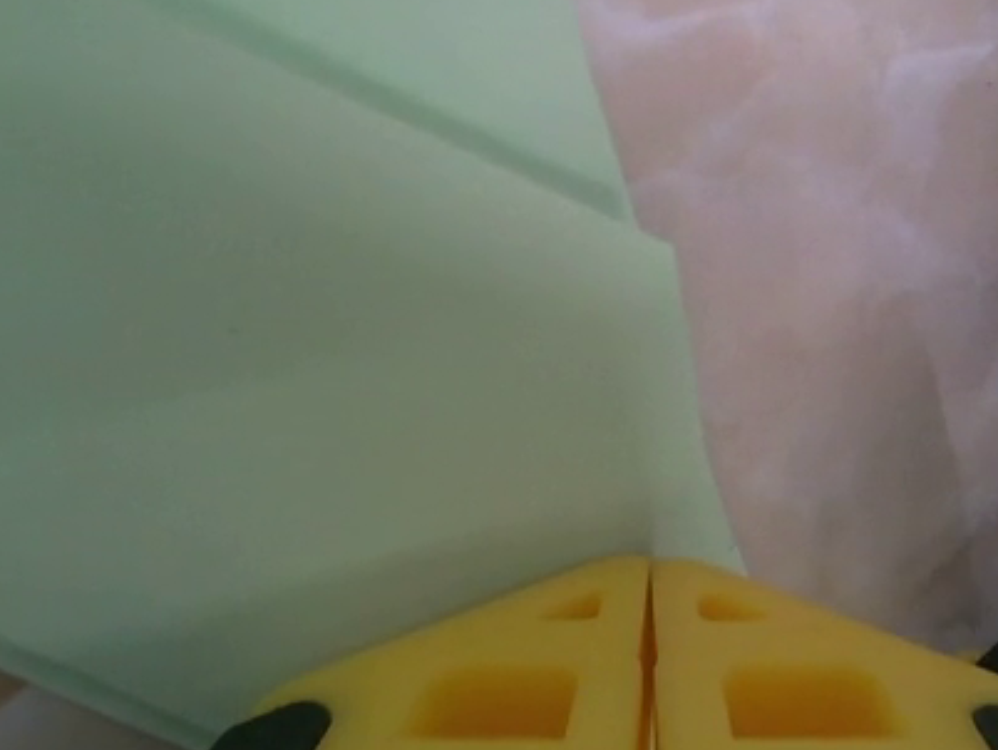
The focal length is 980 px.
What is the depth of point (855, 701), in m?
0.071
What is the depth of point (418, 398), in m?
0.080
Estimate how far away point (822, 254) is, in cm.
10.7
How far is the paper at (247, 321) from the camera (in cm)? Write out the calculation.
Physical size ≈ 4.6 cm
Edges: (66, 693), (354, 104)
Size in the image = sqrt((354 - 66)^2 + (693 - 104)^2) = 656 px
Distance from the camera = focal length * physical size / size in the image = 980 * 4.6 / 656 = 6.9 cm
